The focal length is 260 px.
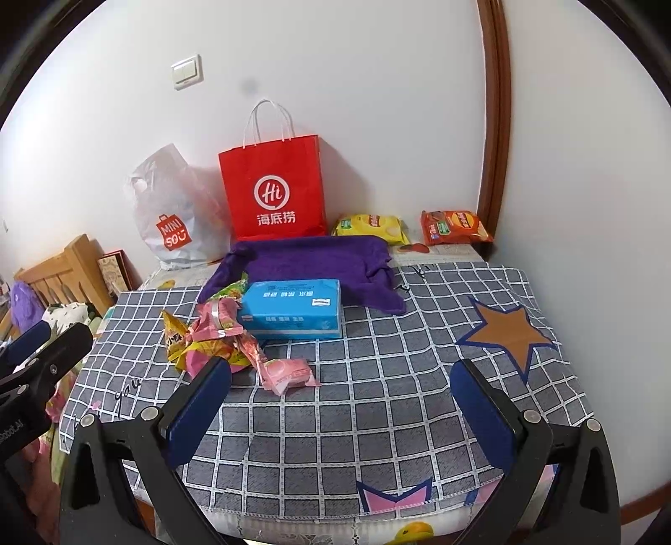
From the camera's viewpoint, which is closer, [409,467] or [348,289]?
[409,467]

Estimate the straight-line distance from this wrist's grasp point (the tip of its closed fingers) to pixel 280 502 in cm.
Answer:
21.1

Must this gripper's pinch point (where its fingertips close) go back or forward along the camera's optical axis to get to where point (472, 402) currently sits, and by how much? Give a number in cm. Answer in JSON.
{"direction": "back", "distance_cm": 4.6}

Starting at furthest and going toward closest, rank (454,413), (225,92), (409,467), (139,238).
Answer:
(139,238) → (225,92) → (454,413) → (409,467)

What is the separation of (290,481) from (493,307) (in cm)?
42.4

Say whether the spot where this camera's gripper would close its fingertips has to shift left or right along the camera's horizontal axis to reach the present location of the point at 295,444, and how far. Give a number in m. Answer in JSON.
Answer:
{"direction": "left", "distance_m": 0.053}

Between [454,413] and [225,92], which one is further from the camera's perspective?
[225,92]

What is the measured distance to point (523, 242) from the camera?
52.8 cm

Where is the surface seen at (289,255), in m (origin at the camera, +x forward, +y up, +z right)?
(0.602, 0.071, -0.121)

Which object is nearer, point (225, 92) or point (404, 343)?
point (404, 343)

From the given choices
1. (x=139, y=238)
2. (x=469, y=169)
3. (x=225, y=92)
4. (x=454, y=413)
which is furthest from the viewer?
(x=139, y=238)

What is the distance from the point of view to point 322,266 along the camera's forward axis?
21.85 inches

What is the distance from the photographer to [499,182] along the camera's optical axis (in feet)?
1.881

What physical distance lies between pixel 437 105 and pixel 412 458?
0.720 m

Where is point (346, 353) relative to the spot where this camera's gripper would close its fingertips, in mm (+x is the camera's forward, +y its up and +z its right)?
(235, -61, 6)

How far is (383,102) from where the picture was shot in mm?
507

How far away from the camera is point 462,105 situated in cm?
49.8

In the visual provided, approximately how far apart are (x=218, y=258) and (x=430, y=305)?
525 mm

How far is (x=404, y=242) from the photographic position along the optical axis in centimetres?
61.2

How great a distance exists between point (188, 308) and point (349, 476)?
42.4cm

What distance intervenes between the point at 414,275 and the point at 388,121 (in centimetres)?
38.8

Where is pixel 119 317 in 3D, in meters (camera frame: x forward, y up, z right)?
(0.433, -0.073, -0.512)

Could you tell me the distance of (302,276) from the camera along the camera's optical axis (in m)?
0.529

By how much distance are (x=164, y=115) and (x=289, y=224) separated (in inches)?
19.61

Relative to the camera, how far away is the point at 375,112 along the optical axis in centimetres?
52.6

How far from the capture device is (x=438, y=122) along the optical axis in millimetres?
535

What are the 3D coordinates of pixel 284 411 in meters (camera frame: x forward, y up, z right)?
(0.280, -0.151, -0.068)
